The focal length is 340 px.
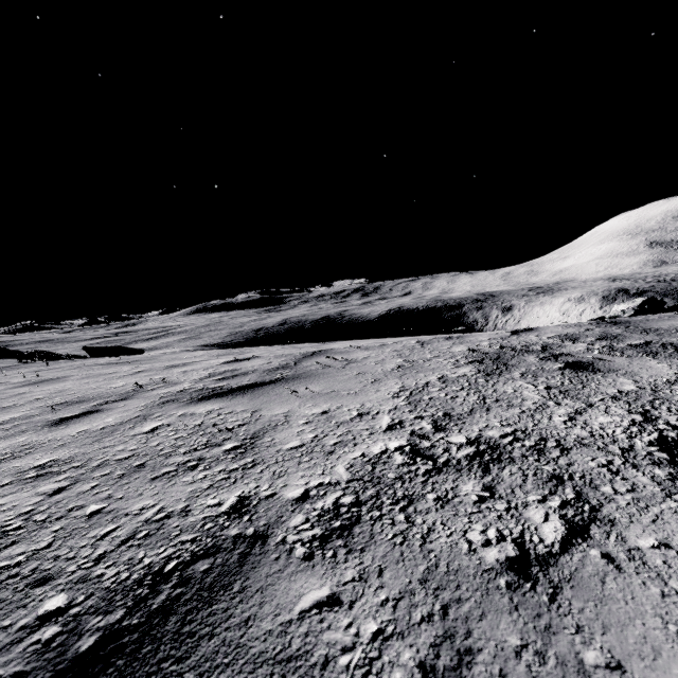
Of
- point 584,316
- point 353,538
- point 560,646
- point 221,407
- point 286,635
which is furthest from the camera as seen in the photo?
point 584,316

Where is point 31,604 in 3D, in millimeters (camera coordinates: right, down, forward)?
(-833, 719, 918)

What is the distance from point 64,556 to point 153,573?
1.22 feet

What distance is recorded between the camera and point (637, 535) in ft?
3.01

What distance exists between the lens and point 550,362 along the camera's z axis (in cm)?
285

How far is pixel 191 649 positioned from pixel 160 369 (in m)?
4.85

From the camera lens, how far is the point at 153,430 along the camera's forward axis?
2.26 metres

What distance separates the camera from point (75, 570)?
1028mm

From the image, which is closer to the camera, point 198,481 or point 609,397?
point 198,481

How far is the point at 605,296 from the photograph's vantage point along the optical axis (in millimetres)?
65562

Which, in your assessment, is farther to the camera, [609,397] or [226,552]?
[609,397]

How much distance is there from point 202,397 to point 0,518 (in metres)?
1.66

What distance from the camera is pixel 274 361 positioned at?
179 inches

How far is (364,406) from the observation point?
226 centimetres

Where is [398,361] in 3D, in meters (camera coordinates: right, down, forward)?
(0.64, 0.24, 3.61)

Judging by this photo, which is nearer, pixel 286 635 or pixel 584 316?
pixel 286 635

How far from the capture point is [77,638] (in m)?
0.80

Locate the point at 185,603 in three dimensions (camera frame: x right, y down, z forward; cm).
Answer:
(-39, 67, 86)

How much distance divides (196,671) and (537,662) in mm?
674

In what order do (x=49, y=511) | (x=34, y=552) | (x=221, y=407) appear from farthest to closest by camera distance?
(x=221, y=407) → (x=49, y=511) → (x=34, y=552)

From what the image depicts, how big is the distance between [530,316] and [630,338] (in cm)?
7950

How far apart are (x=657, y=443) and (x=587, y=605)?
3.27ft

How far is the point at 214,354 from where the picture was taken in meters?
7.85
